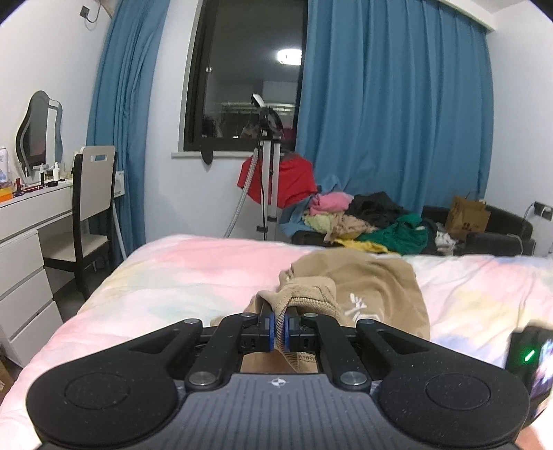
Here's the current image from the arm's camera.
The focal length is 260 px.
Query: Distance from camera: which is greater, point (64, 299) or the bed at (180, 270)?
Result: Point (64, 299)
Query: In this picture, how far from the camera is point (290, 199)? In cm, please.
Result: 137.3 centimeters
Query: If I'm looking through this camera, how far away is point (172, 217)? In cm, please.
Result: 174.4 centimeters
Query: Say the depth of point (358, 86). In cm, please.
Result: 139.6 centimeters
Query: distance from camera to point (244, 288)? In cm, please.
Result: 46.4 centimeters
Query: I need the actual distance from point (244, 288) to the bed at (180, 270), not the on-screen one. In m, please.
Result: 0.140 meters
